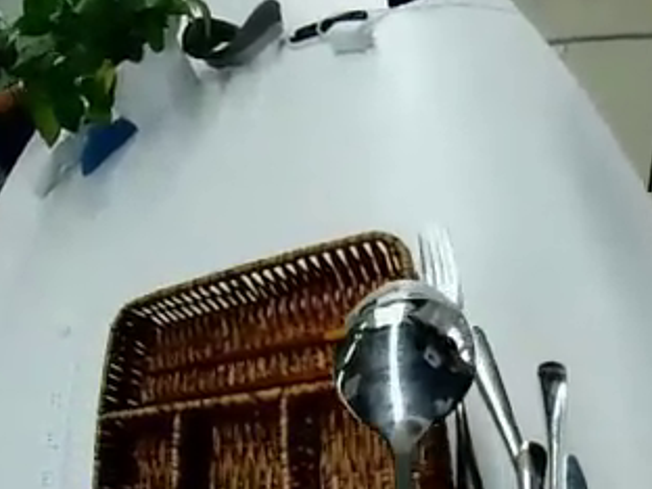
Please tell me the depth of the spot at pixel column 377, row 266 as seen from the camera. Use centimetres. 30.3 centimetres
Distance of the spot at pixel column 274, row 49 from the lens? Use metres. 0.646 metres
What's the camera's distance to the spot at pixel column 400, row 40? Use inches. 21.0 inches
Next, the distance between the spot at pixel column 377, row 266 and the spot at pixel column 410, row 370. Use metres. 0.178 metres
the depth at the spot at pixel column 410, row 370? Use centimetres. 12.7 centimetres
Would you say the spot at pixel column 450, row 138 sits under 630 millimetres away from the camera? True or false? true
